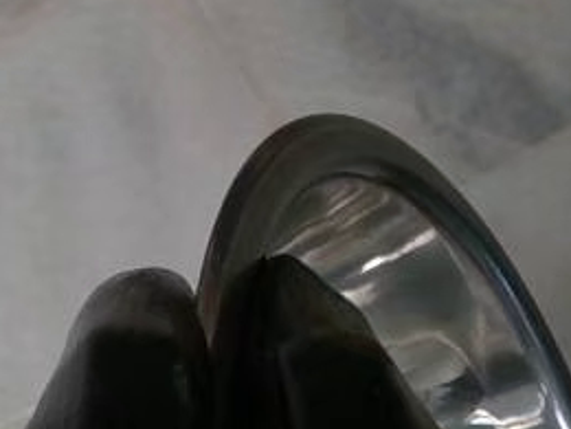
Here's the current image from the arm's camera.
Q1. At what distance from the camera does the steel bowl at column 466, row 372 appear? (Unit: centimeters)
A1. The camera sees the steel bowl at column 466, row 372 at a depth of 18.5 centimeters.

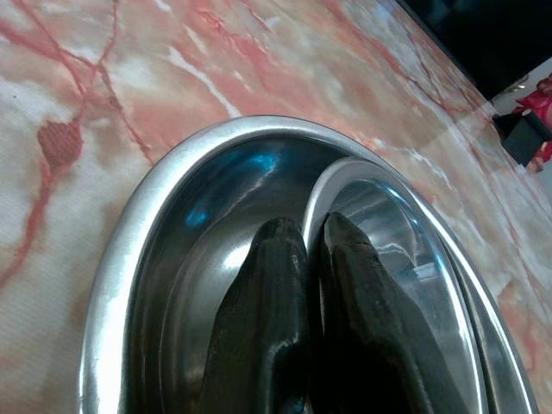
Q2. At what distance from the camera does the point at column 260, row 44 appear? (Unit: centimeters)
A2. The camera sees the point at column 260, row 44 at a depth of 25.8 centimeters.

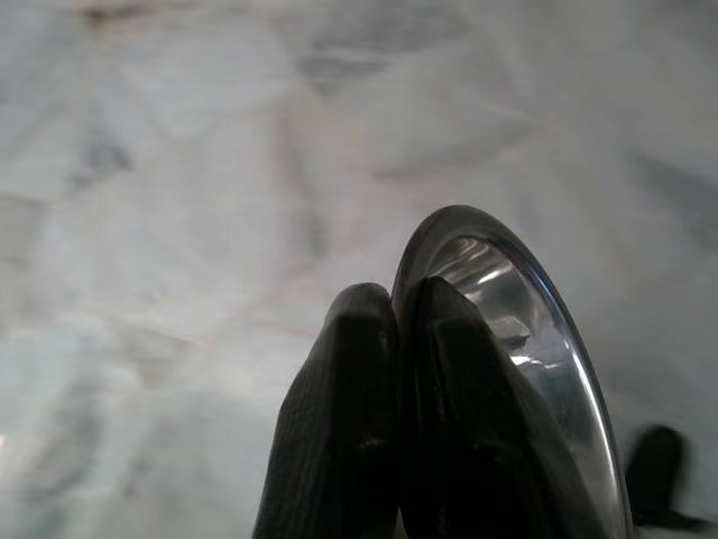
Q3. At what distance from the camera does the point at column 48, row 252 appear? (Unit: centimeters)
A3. The camera sees the point at column 48, row 252 at a depth of 85.0 centimeters.

